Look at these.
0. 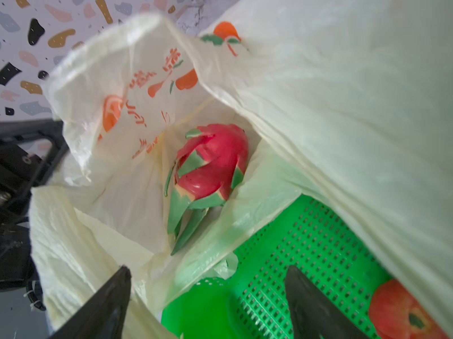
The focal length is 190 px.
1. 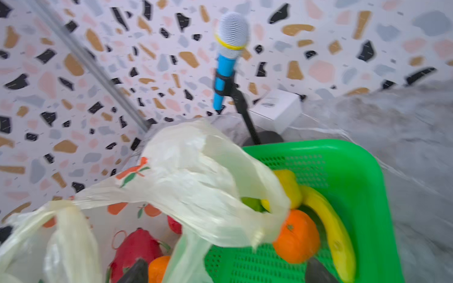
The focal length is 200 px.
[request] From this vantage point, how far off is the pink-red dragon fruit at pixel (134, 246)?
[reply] 354 mm
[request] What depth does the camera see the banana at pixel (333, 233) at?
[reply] 280 mm
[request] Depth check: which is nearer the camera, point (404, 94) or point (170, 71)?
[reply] Point (404, 94)
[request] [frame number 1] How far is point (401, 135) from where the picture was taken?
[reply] 372 mm
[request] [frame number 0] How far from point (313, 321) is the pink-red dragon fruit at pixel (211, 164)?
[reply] 174 mm
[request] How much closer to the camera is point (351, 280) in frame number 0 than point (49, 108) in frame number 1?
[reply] 408 mm
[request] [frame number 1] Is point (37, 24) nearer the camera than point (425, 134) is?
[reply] No
